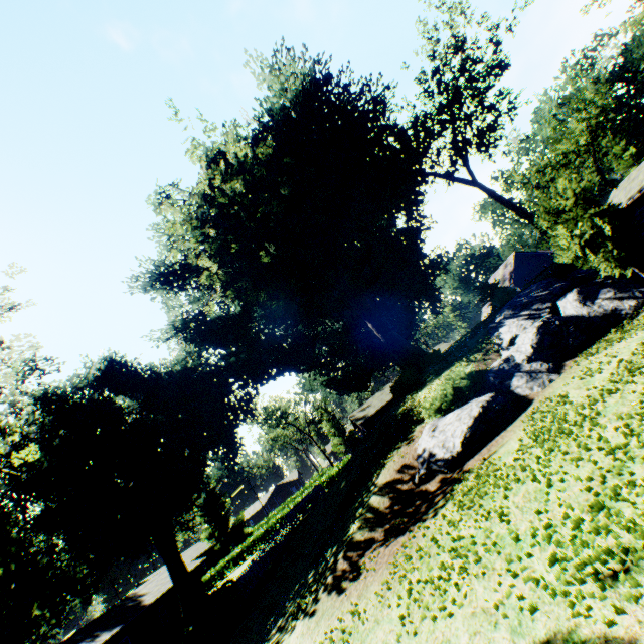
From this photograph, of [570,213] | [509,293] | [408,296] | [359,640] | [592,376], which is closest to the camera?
[359,640]

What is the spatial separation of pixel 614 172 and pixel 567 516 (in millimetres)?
103814

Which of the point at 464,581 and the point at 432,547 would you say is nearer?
the point at 464,581

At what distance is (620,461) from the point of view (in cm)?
504

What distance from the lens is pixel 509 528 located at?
5586 millimetres

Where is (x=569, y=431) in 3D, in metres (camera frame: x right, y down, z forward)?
(5.42, 2.40, 7.07)

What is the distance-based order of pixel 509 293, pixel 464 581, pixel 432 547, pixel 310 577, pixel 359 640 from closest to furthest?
pixel 464 581, pixel 359 640, pixel 432 547, pixel 310 577, pixel 509 293

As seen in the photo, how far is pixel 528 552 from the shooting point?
184 inches

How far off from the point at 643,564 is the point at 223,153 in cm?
3049

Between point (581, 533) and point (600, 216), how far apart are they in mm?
9784

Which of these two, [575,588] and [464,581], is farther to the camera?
[464,581]

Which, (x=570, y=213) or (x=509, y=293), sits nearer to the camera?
(x=570, y=213)

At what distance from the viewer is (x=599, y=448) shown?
18.8 feet

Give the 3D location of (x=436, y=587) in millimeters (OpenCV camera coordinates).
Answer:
(1966, 4564, 5543)

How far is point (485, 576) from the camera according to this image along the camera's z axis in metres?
5.00

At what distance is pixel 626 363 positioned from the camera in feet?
27.0

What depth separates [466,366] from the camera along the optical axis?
14977 millimetres

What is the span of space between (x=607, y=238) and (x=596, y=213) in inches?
51.5

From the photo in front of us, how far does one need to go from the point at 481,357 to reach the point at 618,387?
24.5ft

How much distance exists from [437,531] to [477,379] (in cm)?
727

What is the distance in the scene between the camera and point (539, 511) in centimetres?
538

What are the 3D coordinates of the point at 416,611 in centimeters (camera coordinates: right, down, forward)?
(160, 492, 547)

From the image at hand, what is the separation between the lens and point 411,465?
12.4m
